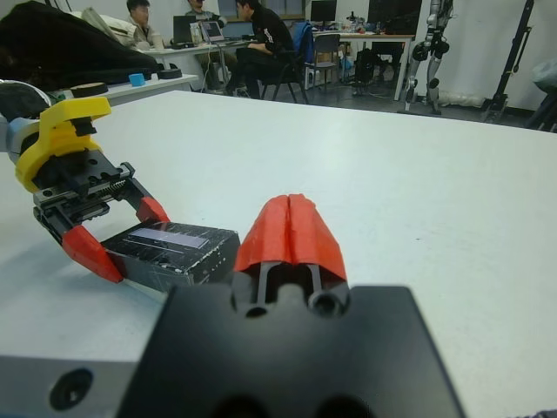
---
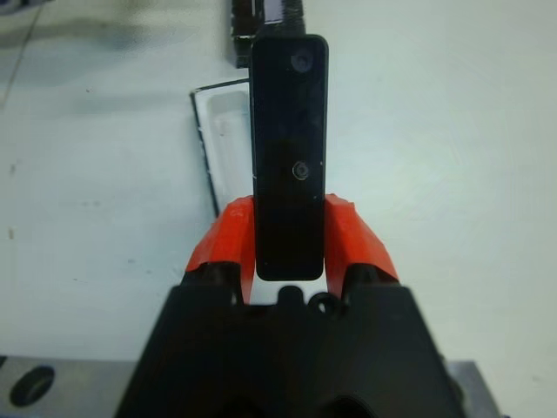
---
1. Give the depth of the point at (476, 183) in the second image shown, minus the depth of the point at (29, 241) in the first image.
-3 inches
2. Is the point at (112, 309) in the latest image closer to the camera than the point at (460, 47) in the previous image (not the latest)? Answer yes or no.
Yes
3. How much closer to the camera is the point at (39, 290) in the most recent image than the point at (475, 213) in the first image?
5 inches
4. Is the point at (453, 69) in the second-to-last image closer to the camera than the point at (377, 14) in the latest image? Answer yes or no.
No
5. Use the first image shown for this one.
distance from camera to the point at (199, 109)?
27 inches
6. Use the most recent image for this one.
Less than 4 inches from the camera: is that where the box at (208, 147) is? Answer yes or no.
No
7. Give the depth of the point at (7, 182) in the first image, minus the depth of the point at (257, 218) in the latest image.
11 inches
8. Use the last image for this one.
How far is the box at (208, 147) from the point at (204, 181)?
1 inch
